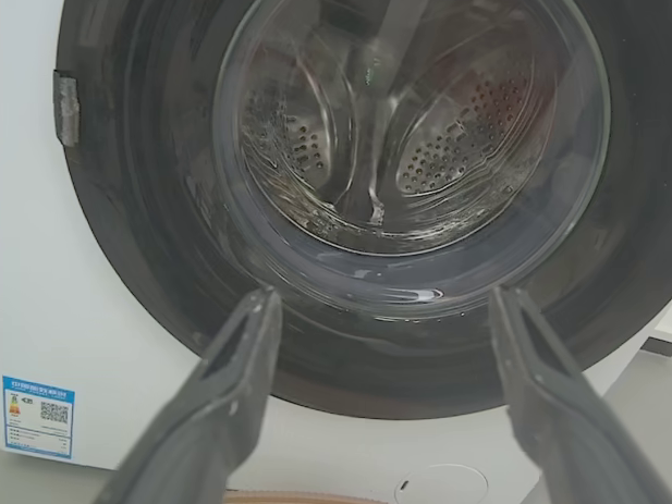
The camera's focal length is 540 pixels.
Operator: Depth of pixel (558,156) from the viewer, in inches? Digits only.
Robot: 17.1
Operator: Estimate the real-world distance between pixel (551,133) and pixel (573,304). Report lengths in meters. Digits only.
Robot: 0.146
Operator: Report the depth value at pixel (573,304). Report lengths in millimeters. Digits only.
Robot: 440
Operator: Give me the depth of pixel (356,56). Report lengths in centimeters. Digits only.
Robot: 43.2
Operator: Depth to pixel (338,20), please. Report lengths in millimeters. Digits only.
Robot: 410
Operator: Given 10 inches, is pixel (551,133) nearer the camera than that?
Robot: no
